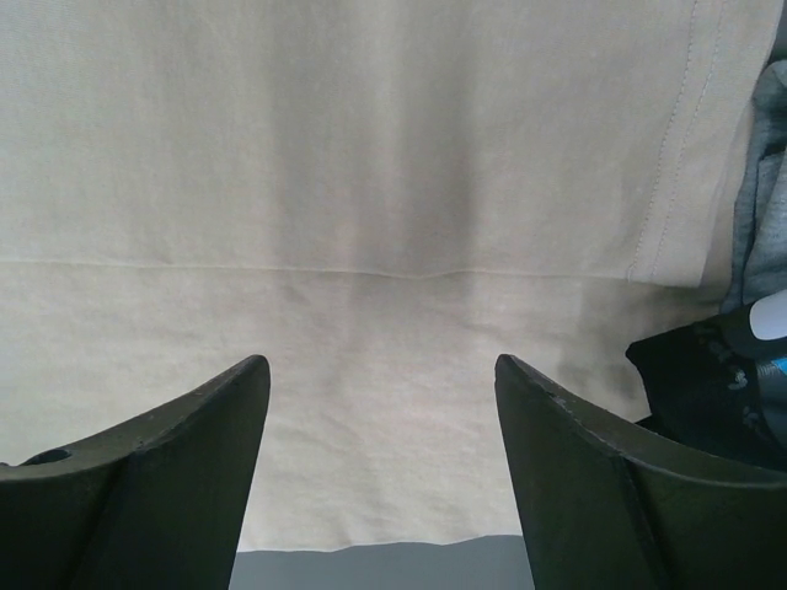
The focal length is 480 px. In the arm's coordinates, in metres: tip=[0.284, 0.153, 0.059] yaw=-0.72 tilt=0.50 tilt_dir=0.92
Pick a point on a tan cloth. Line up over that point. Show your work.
Tan cloth: at (381, 196)
Where the gripper would land: (387, 306)
Gap right in the image ≈ -0.002 m
Gap up in the image ≈ 0.043 m
Image right, in the arm's axes = (cos(yaw), sin(yaw)) = (cos(-0.72), sin(-0.72)) = (0.752, -0.659)
Image up, in the arm's axes = (-sin(yaw), cos(yaw)) = (0.659, 0.752)
Move = gap right × image right + gap up × image up = -0.002 × (0.752, -0.659) + 0.043 × (0.659, 0.752) = (0.027, 0.034) m
Goal = tip + move = (0.284, 0.153) + (0.027, 0.034) = (0.311, 0.187) m
Length of the move = √(0.027² + 0.034²) = 0.043 m
Lined up already (within 0.02 m)? 0.043 ≥ 0.02, so no
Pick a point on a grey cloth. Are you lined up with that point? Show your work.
Grey cloth: at (760, 205)
Where the gripper would land: (387, 306)
Gap right in the image ≈ 0.130 m
Gap up in the image ≈ 0.044 m
Image right, in the arm's axes = (cos(yaw), sin(yaw)) = (cos(-0.72), sin(-0.72)) = (0.752, -0.659)
Image up, in the arm's axes = (-sin(yaw), cos(yaw)) = (0.659, 0.752)
Move = gap right × image right + gap up × image up = 0.130 × (0.752, -0.659) + 0.044 × (0.659, 0.752) = (0.127, -0.053) m
Goal = tip + move = (0.284, 0.153) + (0.127, -0.053) = (0.411, 0.100) m
Length of the move = √(0.127² + (-0.053)²) = 0.138 m
Lined up (within 0.02 m)? 0.138 ≥ 0.02, so no
